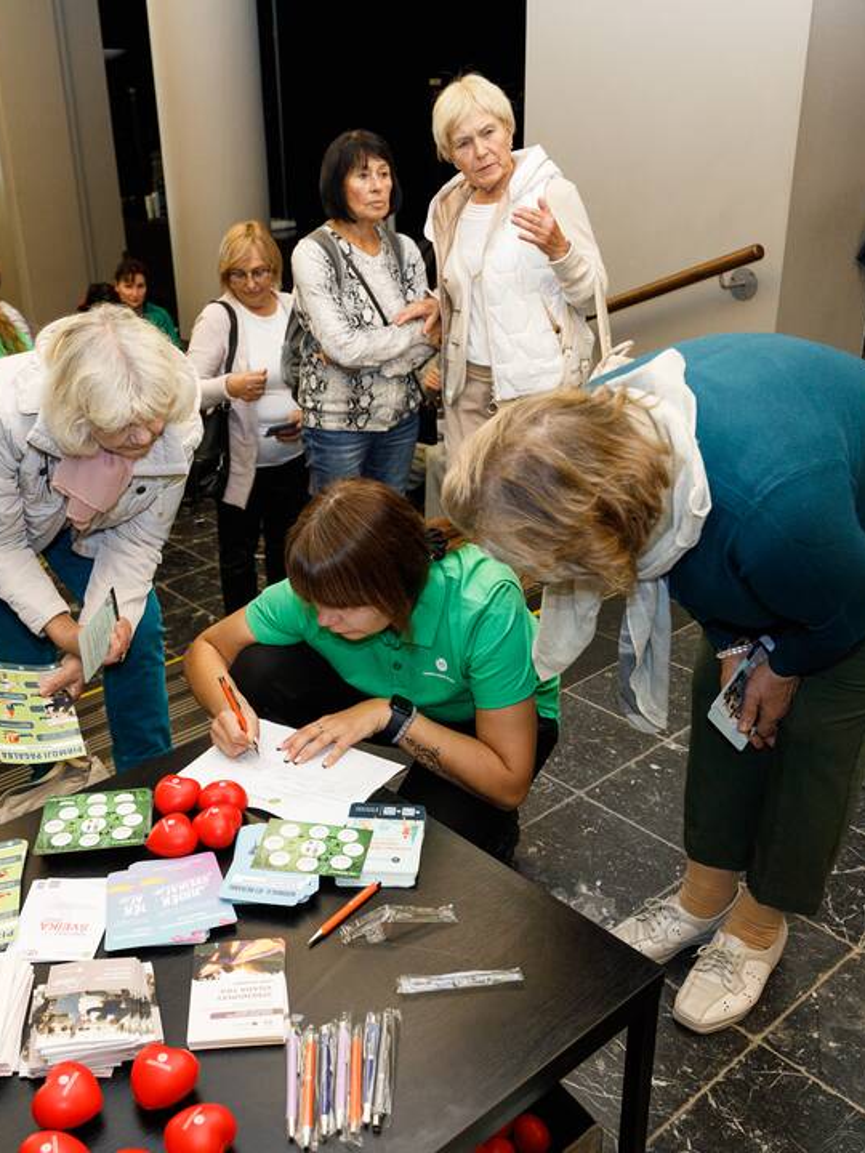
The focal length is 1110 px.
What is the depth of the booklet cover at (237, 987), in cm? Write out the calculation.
Opposite edges: (237, 939), (237, 1048)
True size: about 13.2 cm
Size in the image = 1048 - 939 = 109 px
Distance = focal length * true size / size in the image = 1110 * 13.2 / 109 = 134.4 cm
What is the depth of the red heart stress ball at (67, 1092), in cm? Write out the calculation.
Opposite edges: (32, 1097), (102, 1097)
True size: about 7.5 cm
Size in the image = 102 - 32 = 70 px
Distance = focal length * true size / size in the image = 1110 * 7.5 / 70 = 118.9 cm
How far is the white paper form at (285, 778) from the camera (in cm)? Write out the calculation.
Opposite edges: (180, 773), (403, 766)
True size: about 35.6 cm
Size in the image = sqrt((403 - 180)^2 + (773 - 766)^2) = 223 px
Distance = focal length * true size / size in the image = 1110 * 35.6 / 223 = 177.2 cm
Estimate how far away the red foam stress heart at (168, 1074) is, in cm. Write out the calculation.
Opposite edges: (129, 1077), (199, 1077)
True size: about 7.6 cm
Size in the image = 199 - 129 = 70 px
Distance = focal length * true size / size in the image = 1110 * 7.6 / 70 = 120.5 cm
